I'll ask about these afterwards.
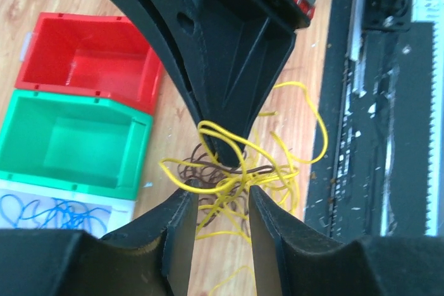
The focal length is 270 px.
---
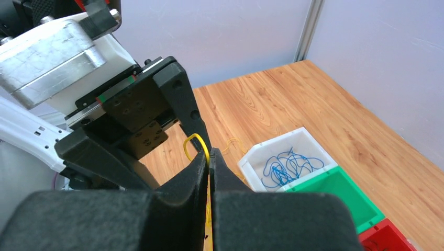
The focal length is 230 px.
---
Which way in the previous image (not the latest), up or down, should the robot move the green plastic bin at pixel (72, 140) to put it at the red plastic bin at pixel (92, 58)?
up
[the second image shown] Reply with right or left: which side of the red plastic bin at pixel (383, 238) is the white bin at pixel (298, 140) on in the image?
left
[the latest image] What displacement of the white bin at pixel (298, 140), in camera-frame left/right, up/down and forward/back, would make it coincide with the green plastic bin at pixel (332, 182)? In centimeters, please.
right by 5 cm, down by 9 cm, back by 6 cm
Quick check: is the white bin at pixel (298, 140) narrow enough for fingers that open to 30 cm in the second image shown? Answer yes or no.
yes
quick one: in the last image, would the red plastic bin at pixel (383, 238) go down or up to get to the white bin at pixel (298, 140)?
up
